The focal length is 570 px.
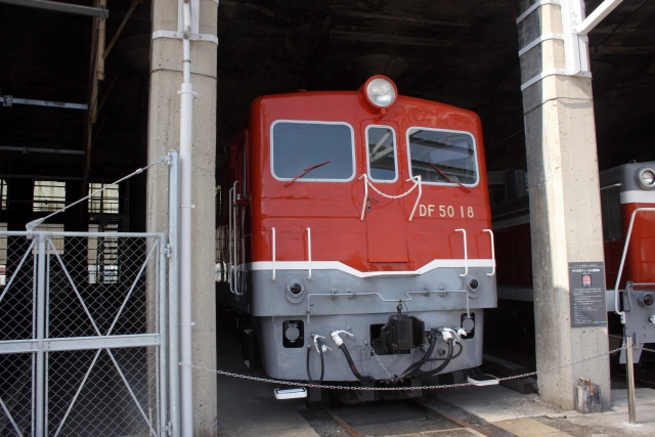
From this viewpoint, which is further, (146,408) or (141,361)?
(141,361)

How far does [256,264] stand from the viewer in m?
5.36

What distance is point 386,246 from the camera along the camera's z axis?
223 inches

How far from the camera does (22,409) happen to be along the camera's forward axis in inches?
227

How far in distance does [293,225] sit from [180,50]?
1.91 m

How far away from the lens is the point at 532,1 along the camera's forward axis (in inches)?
260

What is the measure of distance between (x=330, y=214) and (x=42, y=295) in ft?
8.63

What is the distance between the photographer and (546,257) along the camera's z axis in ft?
20.6

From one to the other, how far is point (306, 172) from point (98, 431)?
312 cm

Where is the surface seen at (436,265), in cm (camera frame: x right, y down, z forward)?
(111, 48, 577)

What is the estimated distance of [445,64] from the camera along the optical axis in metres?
11.4

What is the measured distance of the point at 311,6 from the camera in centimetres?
888

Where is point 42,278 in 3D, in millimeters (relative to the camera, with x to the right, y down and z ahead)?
(-2098, 444, 4172)

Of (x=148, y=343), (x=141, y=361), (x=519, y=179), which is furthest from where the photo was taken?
(x=519, y=179)

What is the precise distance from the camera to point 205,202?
16.6 feet

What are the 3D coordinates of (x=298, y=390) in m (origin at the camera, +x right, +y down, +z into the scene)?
(-0.26, 1.53, 5.05)

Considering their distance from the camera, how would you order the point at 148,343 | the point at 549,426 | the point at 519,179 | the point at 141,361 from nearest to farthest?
the point at 148,343 → the point at 549,426 → the point at 141,361 → the point at 519,179

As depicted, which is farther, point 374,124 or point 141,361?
point 141,361

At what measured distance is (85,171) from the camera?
40.2 feet

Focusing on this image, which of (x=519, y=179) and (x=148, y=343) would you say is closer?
(x=148, y=343)

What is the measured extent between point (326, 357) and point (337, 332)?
0.87 feet

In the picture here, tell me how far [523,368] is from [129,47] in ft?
26.5

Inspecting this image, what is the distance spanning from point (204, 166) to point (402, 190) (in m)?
2.07
